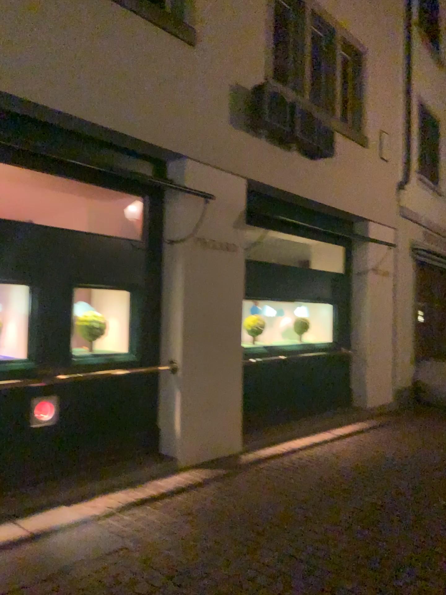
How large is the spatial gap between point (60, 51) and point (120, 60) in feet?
2.04

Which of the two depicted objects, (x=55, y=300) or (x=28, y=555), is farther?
(x=55, y=300)

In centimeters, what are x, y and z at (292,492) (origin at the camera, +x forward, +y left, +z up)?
(440, -63, -179)

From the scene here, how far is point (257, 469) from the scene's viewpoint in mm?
4961

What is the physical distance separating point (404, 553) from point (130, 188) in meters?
3.72

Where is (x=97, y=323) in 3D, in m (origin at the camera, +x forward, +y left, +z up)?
(4.72, 1.18, -0.30)

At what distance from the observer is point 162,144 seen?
473 cm

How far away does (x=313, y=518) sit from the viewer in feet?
12.8

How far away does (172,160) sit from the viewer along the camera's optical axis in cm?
474

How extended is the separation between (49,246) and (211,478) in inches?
101

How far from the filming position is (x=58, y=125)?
402cm

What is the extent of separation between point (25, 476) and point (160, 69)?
3.82m

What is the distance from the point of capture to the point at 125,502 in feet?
13.0

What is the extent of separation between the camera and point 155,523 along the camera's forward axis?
3641mm

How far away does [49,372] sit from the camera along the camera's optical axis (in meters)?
4.22

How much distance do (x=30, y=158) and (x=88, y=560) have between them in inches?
118

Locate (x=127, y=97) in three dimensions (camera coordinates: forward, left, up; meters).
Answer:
(4.44, 0.84, 1.73)

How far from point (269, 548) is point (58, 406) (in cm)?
211

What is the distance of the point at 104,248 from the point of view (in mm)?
4684
